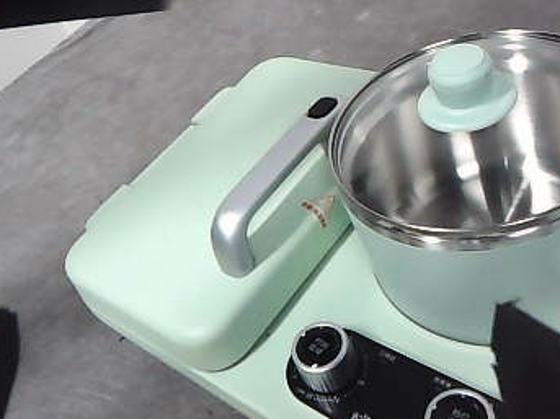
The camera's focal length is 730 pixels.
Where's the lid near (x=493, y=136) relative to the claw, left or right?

right

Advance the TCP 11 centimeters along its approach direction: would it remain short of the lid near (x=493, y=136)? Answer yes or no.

yes

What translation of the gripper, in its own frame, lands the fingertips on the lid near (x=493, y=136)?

11.9 centimeters right; 5.3 centimeters down; 24.3 centimeters forward

